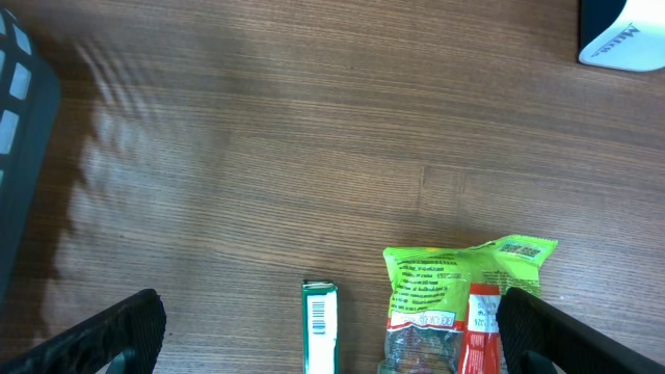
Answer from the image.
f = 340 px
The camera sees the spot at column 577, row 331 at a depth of 0.068 meters.
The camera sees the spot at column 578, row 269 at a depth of 0.290 meters.
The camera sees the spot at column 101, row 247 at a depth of 0.253 meters.
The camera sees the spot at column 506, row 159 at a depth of 0.296 meters.
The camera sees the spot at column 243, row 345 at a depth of 0.255 meters.
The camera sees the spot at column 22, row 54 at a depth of 0.213 meters.
